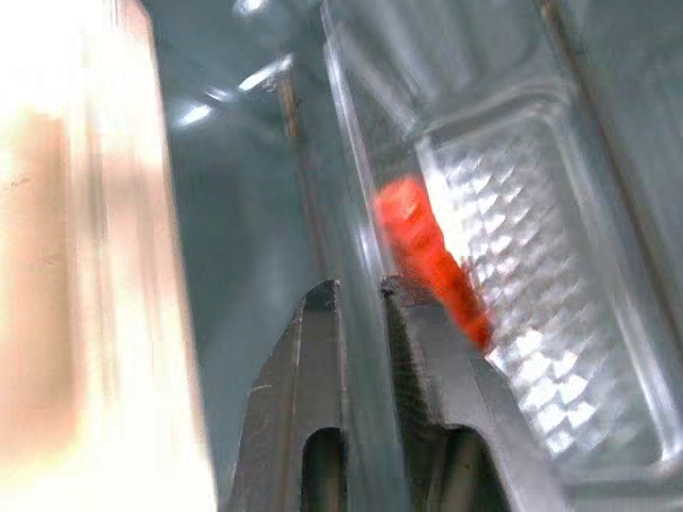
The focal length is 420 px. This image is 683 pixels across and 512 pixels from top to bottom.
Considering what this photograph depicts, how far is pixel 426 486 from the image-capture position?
0.205 feet

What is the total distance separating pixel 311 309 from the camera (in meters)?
0.074

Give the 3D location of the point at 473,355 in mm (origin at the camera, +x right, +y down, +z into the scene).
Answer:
(22, 16, 68)

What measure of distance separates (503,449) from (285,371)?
0.032m

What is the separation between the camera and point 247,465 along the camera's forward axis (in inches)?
2.14

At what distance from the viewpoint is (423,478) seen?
6.2 cm

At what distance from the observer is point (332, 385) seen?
0.061 metres

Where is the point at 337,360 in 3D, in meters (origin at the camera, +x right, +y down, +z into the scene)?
(0.000, 0.016, 0.065)

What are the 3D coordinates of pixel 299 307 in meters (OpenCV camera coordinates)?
(-0.008, 0.012, 0.093)

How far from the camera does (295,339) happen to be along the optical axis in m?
0.068

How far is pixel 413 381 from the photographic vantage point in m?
0.065

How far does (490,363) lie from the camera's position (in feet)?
0.225

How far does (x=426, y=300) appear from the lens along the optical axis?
0.249ft
